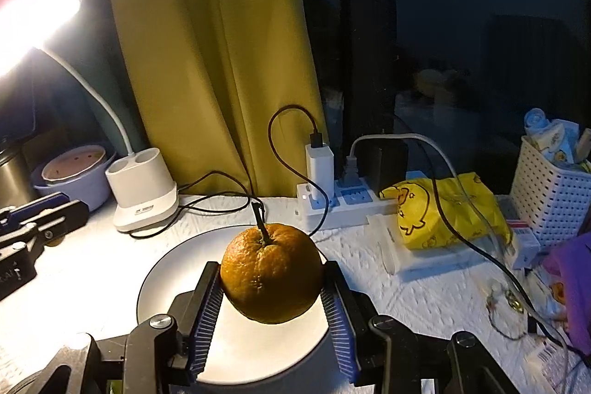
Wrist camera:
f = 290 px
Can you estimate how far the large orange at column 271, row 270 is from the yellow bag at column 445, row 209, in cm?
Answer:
about 21.2cm
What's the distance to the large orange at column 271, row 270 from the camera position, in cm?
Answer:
about 10.0cm
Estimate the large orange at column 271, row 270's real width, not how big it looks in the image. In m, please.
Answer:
about 0.041m
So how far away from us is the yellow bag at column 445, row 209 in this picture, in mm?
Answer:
about 233mm
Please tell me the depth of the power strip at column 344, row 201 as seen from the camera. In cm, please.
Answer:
about 33.5cm
